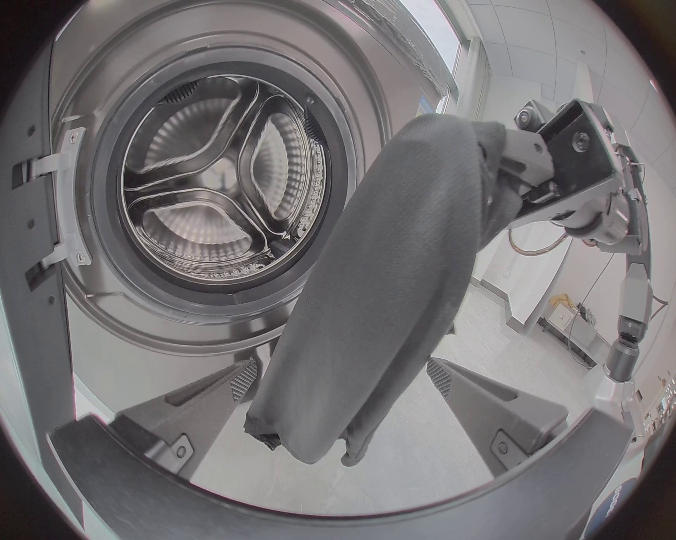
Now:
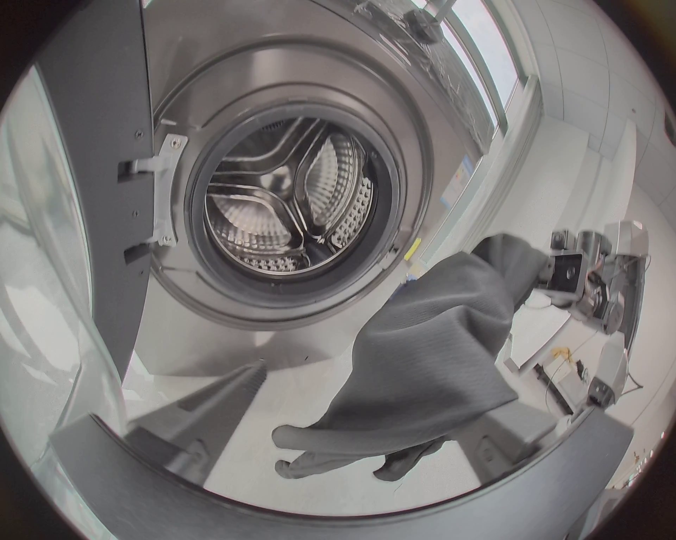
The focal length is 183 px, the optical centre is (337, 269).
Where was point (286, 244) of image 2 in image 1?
[248, 249]
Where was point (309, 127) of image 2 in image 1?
[246, 110]
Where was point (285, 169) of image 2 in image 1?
[228, 162]
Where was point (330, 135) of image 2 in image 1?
[271, 117]
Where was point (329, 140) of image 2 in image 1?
[270, 122]
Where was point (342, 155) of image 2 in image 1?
[290, 140]
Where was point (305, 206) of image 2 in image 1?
[257, 199]
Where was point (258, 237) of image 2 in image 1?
[212, 247]
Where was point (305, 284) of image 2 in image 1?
[266, 285]
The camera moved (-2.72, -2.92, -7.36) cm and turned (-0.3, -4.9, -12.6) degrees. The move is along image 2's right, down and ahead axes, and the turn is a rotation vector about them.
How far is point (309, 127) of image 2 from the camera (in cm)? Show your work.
In image 1: (246, 110)
Lens distortion: too large to triangulate
Depth by eye ≈ 38.9 cm
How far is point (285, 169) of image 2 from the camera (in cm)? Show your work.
In image 1: (228, 162)
Lens distortion: too large to triangulate
Depth by eye ≈ 42.6 cm
